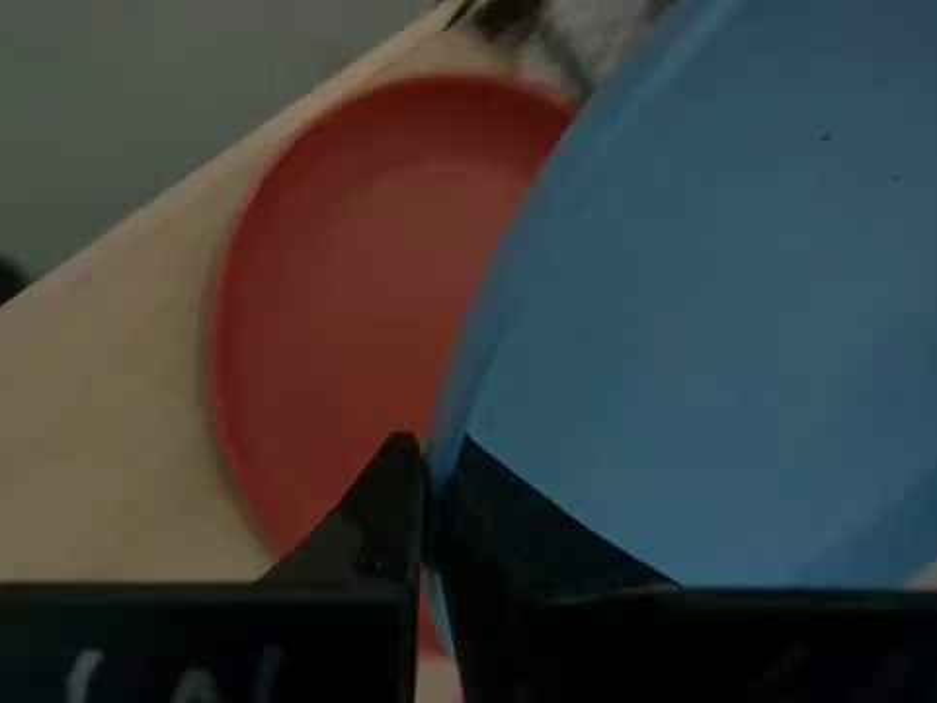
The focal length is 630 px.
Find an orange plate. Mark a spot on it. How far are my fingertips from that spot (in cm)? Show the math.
Where the fingertips would meet: at (436, 468), depth ≈ 11.0 cm
Orange plate: at (332, 311), depth ≈ 22.8 cm
Forward = object depth - fingertip depth = 22.8 - 11.0 = 11.8 cm
Right of the fingertips ≈ -2.6 cm
Down from the fingertips ≈ -3.6 cm
Distance = √(forward² + right² + down²) = √(11.8² + (-2.6)² + (-3.6)²) = 12.6 cm
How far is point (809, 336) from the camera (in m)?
0.144
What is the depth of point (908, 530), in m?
0.179
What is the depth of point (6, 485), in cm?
18.5
